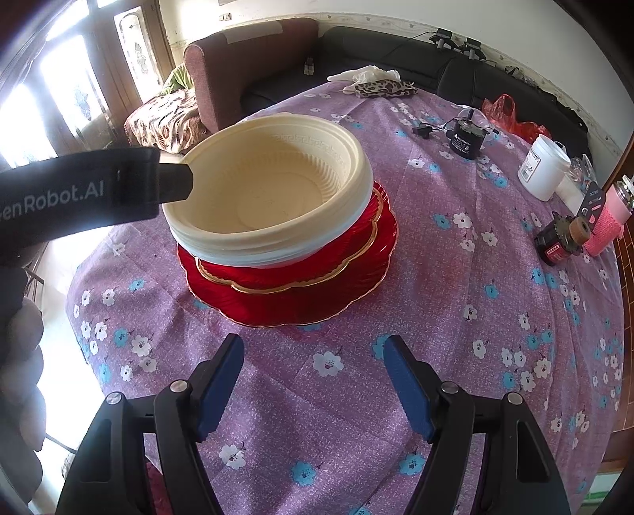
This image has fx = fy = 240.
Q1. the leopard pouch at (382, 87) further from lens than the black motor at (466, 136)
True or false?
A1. True.

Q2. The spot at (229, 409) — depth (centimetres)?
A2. 17cm.

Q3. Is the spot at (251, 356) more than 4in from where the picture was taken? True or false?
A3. True.

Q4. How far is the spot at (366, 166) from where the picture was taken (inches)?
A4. 6in.

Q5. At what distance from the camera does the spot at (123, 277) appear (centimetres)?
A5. 24cm.

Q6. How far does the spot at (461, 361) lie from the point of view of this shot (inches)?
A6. 7in.

